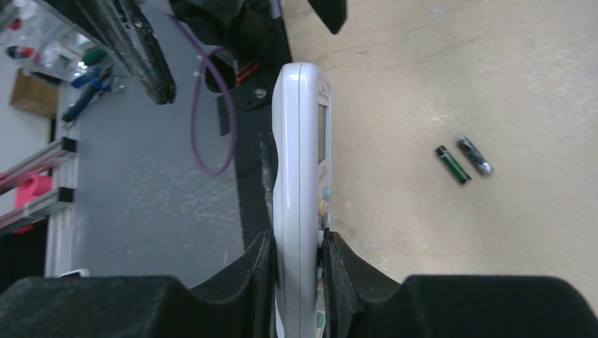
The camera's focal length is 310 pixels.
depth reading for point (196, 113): 47.6 cm.
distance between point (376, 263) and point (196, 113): 34.6 cm.
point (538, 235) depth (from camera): 25.7 cm.
